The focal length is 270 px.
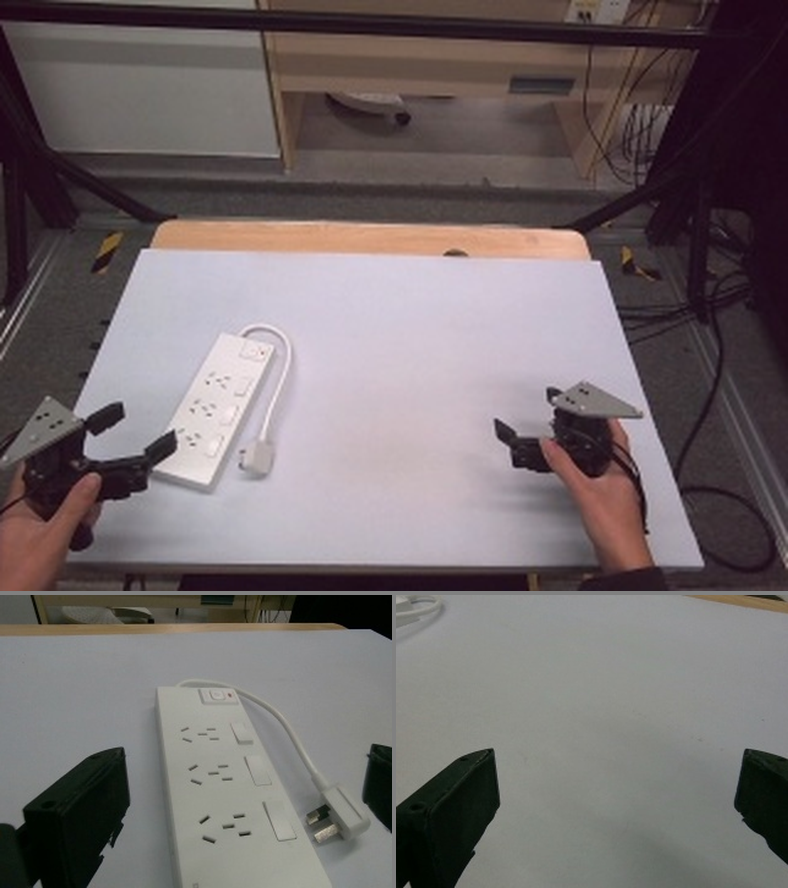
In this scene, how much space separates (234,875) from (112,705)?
20.8 centimetres

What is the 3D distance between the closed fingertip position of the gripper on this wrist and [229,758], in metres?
0.099

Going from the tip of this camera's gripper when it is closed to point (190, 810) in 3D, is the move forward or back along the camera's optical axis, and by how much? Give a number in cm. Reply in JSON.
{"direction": "forward", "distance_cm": 6.1}

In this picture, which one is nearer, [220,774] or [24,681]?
[220,774]

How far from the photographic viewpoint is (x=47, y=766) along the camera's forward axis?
0.215 m

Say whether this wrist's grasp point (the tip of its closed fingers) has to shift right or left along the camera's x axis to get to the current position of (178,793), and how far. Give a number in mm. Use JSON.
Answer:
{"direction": "left", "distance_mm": 31}

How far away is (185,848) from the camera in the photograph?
153 mm

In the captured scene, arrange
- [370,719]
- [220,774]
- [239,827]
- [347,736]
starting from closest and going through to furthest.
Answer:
[239,827] < [220,774] < [347,736] < [370,719]

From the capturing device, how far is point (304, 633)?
54.1 centimetres

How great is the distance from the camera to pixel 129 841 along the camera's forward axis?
0.177 metres

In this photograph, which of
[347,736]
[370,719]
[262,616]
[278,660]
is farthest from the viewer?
[262,616]

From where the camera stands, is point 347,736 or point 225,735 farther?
point 347,736

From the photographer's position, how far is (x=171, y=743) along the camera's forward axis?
0.215 m

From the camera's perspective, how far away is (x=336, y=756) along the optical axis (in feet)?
0.861

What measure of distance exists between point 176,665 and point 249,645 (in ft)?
0.523

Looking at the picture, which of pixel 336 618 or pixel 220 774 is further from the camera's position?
pixel 336 618

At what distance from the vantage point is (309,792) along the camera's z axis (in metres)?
0.224

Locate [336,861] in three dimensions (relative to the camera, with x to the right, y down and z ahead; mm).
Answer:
(99, 85, 179)

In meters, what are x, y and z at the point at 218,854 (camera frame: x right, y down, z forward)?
(0.013, 0.065, 0.152)

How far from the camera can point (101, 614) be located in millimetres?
1777

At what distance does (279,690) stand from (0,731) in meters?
0.305

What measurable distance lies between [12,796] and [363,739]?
13.21 inches

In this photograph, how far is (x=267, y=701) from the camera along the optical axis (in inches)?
12.78

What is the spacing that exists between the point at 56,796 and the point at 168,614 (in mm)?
2459

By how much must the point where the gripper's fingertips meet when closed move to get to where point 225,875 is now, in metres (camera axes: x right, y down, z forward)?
(-0.003, 0.067, 0.032)

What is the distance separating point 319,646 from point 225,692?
0.327m

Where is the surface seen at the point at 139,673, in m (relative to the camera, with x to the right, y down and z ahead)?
(-0.070, -0.085, 0.336)
